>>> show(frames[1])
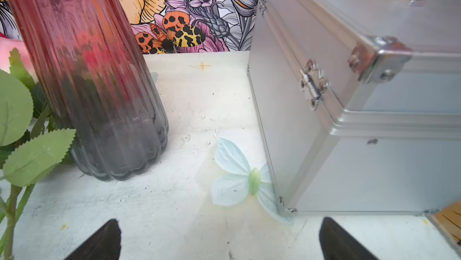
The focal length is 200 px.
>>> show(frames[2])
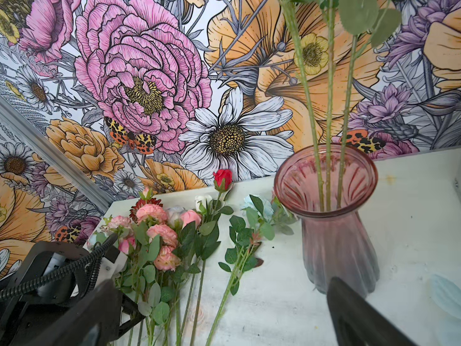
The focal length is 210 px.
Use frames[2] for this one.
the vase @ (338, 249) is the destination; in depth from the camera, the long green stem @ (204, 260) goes closer
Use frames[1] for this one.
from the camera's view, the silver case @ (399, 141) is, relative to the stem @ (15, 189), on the right.
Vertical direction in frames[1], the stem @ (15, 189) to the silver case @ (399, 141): up.
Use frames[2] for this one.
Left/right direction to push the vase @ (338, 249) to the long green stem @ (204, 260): left.
